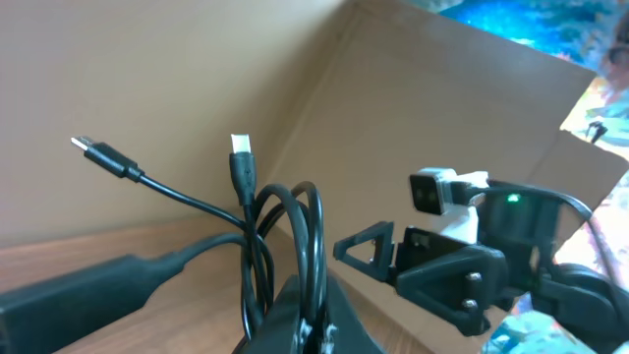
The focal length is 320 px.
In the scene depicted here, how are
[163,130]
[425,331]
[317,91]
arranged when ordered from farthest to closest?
[317,91] → [425,331] → [163,130]

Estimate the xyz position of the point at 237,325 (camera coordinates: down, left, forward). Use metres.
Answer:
(0.289, 0.152, 0.619)

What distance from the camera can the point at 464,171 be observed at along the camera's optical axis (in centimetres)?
83.6

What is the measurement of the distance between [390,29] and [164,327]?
918 millimetres

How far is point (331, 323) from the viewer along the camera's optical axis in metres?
0.064

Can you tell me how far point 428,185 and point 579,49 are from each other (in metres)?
2.536

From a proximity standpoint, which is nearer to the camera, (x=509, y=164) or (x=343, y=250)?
(x=343, y=250)

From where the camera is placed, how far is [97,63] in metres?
0.495

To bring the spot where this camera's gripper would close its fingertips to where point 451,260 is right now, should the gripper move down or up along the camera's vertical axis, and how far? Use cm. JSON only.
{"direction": "down", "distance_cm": 3.1}

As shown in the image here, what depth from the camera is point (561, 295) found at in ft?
0.953

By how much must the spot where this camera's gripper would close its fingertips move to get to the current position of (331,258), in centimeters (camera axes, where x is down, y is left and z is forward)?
(22.0, -5.3, 91.6)

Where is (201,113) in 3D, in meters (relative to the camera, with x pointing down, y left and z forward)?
(-0.146, 0.257, 0.721)

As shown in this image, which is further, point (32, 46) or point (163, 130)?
point (163, 130)

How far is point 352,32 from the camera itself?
973 millimetres

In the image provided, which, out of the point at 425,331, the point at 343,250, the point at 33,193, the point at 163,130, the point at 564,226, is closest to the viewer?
the point at 343,250

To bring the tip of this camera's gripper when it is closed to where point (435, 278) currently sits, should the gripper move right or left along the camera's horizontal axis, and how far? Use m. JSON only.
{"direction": "right", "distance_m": 0.096}

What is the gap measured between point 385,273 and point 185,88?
539 millimetres

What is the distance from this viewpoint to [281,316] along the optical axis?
0.067 meters

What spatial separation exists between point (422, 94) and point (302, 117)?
0.380 m

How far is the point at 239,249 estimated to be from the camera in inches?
33.70

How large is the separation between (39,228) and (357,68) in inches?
33.46

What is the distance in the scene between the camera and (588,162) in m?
0.720

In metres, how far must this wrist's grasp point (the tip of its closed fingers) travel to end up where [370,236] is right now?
0.252

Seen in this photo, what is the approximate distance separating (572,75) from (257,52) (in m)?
0.741

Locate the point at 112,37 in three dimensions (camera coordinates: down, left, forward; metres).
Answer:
(-0.218, 0.316, 0.492)

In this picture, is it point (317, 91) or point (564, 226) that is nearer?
point (564, 226)

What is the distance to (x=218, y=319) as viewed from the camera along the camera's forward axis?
61.0 centimetres
